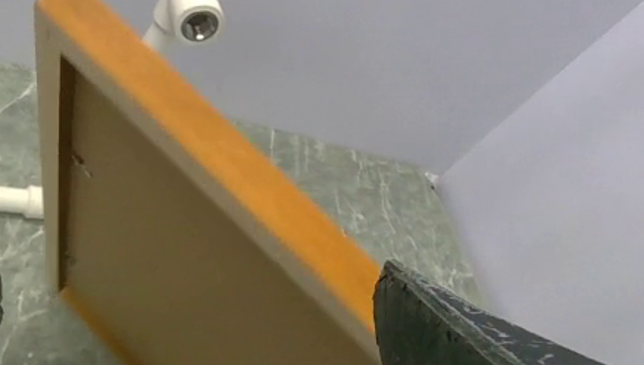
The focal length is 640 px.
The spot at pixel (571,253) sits ninety-nine centimetres from the camera.
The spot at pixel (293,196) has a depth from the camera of twenty-two centimetres.
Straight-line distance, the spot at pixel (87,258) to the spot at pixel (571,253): seventy-six centimetres.
